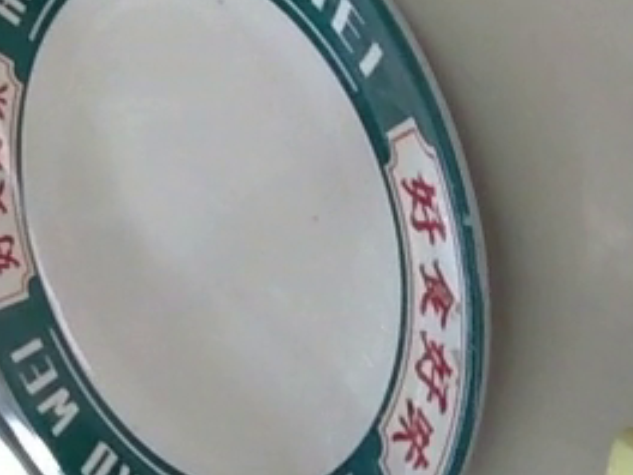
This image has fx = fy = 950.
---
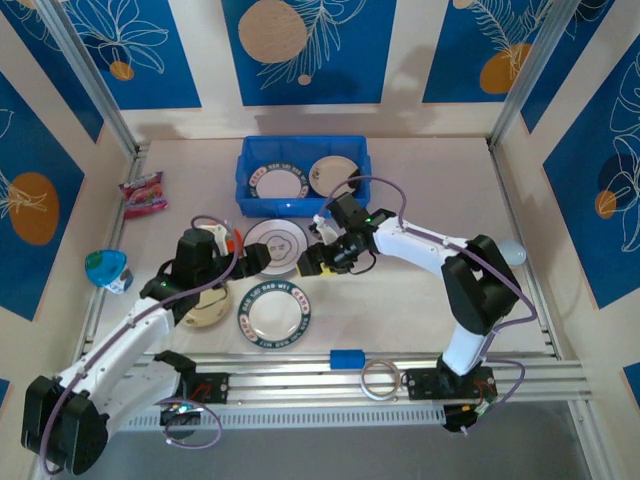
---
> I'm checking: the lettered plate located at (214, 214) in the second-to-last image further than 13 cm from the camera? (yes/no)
Yes.
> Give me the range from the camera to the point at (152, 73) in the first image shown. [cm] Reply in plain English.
The image puts the point at (152, 73) in the first image shown at a depth of 22.8 cm.
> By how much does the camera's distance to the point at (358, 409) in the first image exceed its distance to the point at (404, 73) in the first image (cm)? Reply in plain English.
Behind the point at (404, 73) in the first image, at a greater camera distance, sits the point at (358, 409) in the first image, by 4.7 cm.
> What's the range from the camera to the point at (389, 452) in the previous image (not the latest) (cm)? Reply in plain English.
The range from the camera to the point at (389, 452) in the previous image (not the latest) is 19.8 cm.
